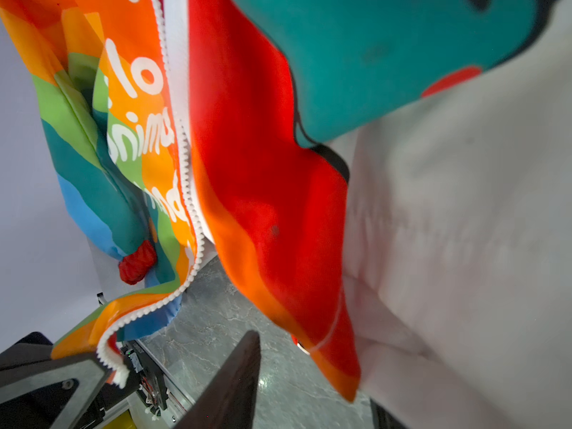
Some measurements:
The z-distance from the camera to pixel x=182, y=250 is 7.3 in.
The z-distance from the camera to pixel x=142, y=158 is 7.0 in.
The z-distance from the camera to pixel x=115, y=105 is 6.8 in.
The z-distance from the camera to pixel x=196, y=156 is 2.8 in.
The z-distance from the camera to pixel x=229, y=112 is 2.7 in.
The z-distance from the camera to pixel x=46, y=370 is 6.3 in.
